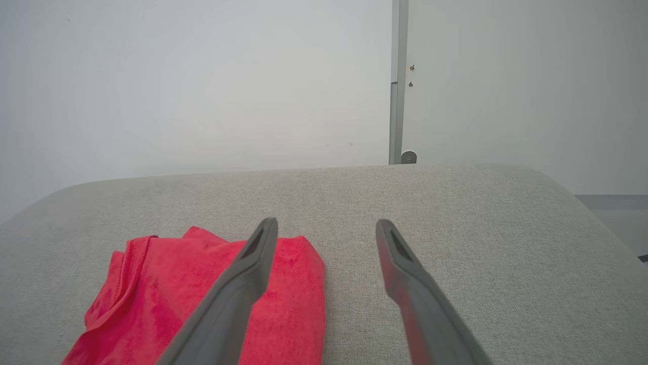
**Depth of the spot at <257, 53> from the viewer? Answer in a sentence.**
Measured from the camera, the spot at <257, 53> is 594 mm away.

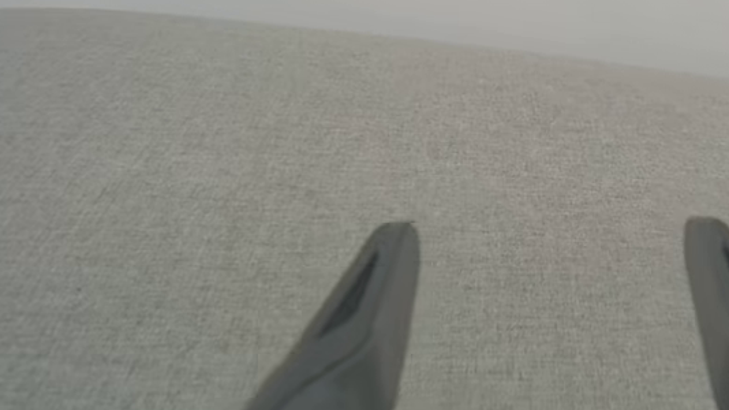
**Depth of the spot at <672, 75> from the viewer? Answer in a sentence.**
Measured from the camera, the spot at <672, 75> is 372 mm away.

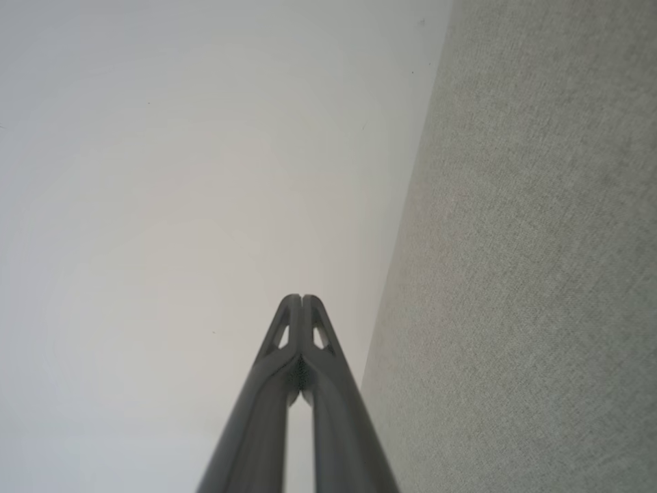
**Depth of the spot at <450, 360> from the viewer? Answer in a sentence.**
Measured from the camera, the spot at <450, 360> is 261 mm away.

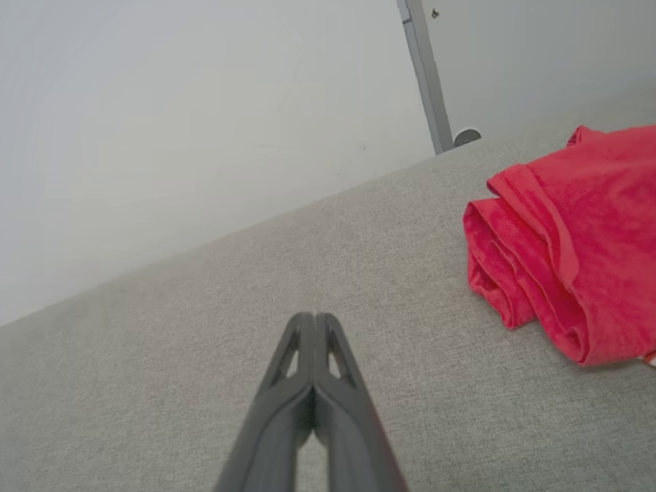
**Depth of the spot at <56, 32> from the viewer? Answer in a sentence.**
Measured from the camera, the spot at <56, 32> is 550 mm away.

